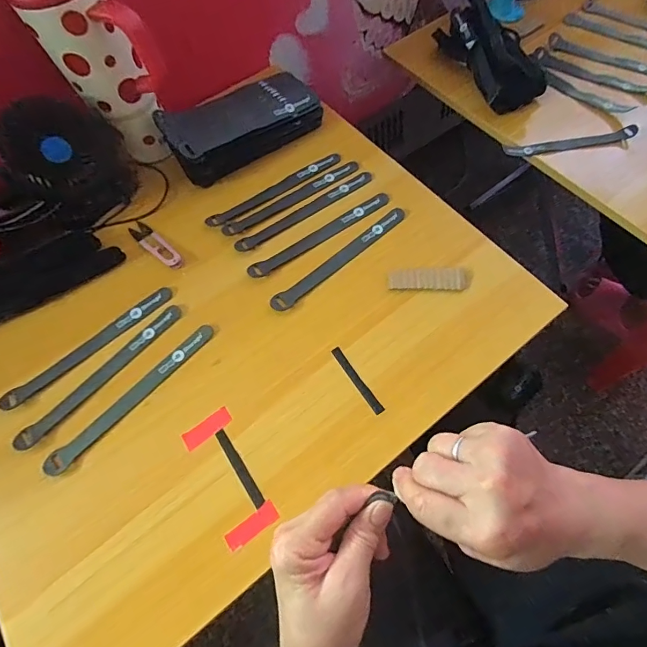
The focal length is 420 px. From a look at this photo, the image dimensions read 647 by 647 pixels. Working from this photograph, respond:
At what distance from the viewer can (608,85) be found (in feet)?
1.983

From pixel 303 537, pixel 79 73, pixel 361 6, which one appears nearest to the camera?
pixel 303 537

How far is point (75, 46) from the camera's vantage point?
0.477 metres

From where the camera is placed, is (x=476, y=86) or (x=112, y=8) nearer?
(x=112, y=8)

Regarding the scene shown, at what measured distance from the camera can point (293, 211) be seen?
1.783 ft

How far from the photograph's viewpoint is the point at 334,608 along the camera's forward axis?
24.9cm

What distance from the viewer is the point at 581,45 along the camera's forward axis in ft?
2.100

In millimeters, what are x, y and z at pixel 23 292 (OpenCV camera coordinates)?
(-363, -41, 567)

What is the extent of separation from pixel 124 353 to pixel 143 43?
1.126 feet

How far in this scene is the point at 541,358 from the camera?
0.959 metres

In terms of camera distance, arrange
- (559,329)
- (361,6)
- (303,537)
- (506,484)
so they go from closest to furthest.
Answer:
(506,484) < (303,537) < (361,6) < (559,329)

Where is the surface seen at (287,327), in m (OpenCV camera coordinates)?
(-0.036, 0.003, 0.473)

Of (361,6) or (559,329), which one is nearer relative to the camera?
(361,6)

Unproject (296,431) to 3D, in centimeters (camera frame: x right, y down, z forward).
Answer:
(-2.4, 10.7, 43.2)

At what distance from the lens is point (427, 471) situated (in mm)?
266

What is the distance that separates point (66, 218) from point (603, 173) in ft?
2.547

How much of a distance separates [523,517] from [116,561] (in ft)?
1.236

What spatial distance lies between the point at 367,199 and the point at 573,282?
691 mm

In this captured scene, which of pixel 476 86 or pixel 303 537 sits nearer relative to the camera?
pixel 303 537

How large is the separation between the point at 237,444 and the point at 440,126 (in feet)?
2.994

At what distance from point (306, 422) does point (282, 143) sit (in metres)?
0.391

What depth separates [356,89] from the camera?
2.663 ft

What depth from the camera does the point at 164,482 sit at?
45.2 cm
